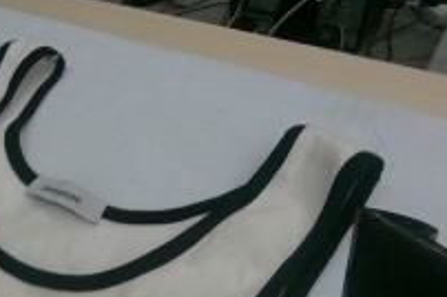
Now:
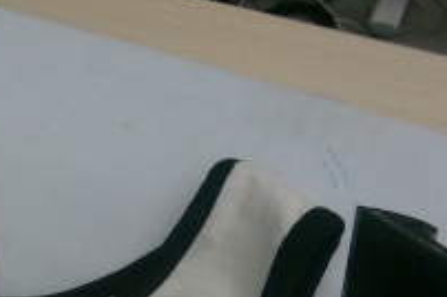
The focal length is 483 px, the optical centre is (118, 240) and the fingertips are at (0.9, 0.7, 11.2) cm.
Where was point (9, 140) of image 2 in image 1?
[131, 118]
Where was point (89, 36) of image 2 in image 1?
[188, 56]
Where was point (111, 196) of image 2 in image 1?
[209, 153]
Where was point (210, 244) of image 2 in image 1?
[285, 179]
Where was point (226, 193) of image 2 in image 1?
[298, 146]
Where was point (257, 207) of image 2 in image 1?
[320, 154]
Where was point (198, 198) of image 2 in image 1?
[276, 149]
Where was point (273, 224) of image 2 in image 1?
[331, 164]
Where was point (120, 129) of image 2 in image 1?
[215, 114]
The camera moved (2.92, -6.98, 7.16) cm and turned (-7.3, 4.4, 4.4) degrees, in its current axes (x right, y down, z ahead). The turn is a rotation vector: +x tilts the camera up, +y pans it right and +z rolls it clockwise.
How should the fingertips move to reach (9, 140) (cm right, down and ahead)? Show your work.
Match in image 1: (131, 118)
Lens distortion: small
Corrected for the turn = (131, 118) rotated by (7.3, -4.4, -4.4) degrees = (81, 51)
Disparity in y = 51 - 140 = -89 px
Pixels from centre = 51 - 240 = -189 px
Depth = (focal length * move down - pixels from centre * move ahead) / disparity = (483 * (-6.98) - (-189) * 7.16) / (-89) = (-3371.34 - (-1353.24)) / (-89) = -2018.1 / (-89) = 22.7 cm
Right of the camera = (x - centre x) * depth / focal length = (9 - 118) * 22.7 / 483 = -5.1 cm
Down from the camera = (y - centre y) * depth / focal length = (140 - 240) * 22.7 / 483 = -4.7 cm
Offset = (right, down, depth) - fingertips = (-5.1, -4.7, 22.7) - (0.9, 0.7, 11.2) = (-6.0, -5.4, 11.5) cm
Between the fingers? no
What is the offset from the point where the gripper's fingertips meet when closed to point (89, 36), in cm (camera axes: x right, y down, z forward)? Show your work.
Match in image 1: (188, 56)
Lens distortion: small
Corrected for the turn = (188, 56) rotated by (7.3, -4.4, -4.4) degrees = (136, -21)
Disparity in y = -21 - 36 = -57 px
Pixels from centre = -21 - 240 = -261 px
Depth = (focal length * move down - pixels from centre * move ahead) / disparity = (483 * (-6.98) - (-261) * 7.16) / (-57) = (-3371.34 - (-1868.76)) / (-57) = -1502.58 / (-57) = 26.4 cm
Right of the camera = (x - centre x) * depth / focal length = (89 - 118) * 26.4 / 483 = -1.6 cm
Down from the camera = (y - centre y) * depth / focal length = (36 - 240) * 26.4 / 483 = -11.2 cm
Offset = (right, down, depth) - fingertips = (-1.6, -11.2, 26.4) - (0.9, 0.7, 11.2) = (-2.5, -11.9, 15.2) cm
Between the fingers? no
